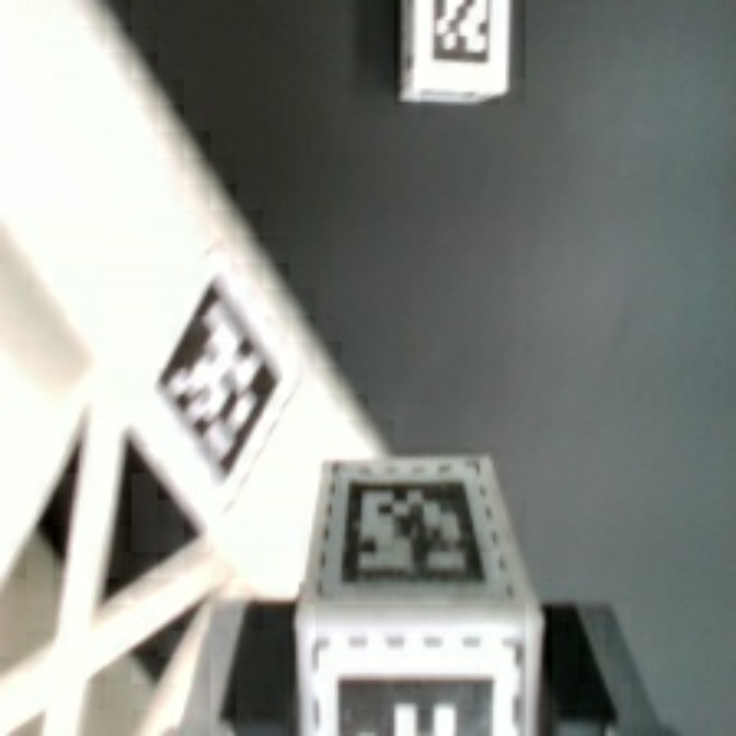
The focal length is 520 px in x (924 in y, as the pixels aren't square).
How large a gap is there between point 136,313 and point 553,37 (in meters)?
0.162

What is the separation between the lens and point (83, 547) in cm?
12.4

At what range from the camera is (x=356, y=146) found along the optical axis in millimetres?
200

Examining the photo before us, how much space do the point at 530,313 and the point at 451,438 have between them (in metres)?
0.044

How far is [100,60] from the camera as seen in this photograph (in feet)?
0.370

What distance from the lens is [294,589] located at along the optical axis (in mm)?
129

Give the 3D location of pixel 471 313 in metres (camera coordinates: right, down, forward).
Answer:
(0.040, -0.011, 0.212)

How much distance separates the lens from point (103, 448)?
0.122m

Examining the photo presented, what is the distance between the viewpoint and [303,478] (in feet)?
0.414

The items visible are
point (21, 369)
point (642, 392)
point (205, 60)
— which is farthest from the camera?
point (642, 392)

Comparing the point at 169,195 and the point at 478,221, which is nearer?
the point at 169,195

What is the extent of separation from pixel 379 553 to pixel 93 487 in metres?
0.086

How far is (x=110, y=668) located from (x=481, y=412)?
0.163m

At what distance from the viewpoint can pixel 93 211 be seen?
11.6 cm

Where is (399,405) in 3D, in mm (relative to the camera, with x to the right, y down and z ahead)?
(11, 10, 214)

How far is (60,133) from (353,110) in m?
0.107

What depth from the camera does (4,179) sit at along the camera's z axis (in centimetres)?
11.4

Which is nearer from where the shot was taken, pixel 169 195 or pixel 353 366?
pixel 169 195

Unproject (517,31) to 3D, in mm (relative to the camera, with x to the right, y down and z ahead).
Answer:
(55, -72, 200)

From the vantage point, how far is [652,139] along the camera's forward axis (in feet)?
0.688

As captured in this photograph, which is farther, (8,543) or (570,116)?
(570,116)

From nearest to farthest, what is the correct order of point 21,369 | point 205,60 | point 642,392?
point 21,369
point 205,60
point 642,392
